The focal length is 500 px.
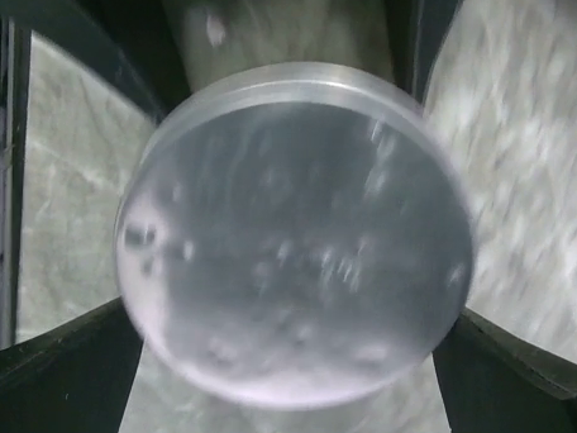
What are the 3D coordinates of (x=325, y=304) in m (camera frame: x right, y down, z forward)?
(0.009, 0.021, 0.117)

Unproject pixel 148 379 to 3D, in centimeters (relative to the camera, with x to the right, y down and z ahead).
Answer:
(-7.2, 8.4, 25.3)

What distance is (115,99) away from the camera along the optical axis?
0.211m

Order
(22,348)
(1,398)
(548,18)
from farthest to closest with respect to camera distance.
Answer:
(548,18) > (22,348) > (1,398)

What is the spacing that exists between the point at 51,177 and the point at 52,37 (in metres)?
0.104

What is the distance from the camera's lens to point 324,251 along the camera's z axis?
11.2 cm

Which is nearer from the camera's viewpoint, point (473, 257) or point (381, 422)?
point (473, 257)

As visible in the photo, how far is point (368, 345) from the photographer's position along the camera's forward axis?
0.121 meters

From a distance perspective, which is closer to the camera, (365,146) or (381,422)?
(365,146)

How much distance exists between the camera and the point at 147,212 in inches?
4.28

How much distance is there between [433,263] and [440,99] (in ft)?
0.358

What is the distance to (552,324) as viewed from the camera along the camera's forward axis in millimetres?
227

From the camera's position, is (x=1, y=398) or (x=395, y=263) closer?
(x=1, y=398)

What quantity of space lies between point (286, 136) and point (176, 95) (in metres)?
0.094

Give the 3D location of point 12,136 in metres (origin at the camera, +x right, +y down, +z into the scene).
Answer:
(-0.120, -0.035, 0.220)

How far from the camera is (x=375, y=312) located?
0.386 ft

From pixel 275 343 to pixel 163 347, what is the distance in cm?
2.8

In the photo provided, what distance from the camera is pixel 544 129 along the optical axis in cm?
20.1

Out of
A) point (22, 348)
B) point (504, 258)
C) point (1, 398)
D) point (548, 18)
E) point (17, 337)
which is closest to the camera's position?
point (1, 398)

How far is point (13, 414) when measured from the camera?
3.30 inches

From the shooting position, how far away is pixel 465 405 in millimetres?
115

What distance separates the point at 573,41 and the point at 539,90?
21 millimetres

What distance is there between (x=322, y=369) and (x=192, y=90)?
13.1cm
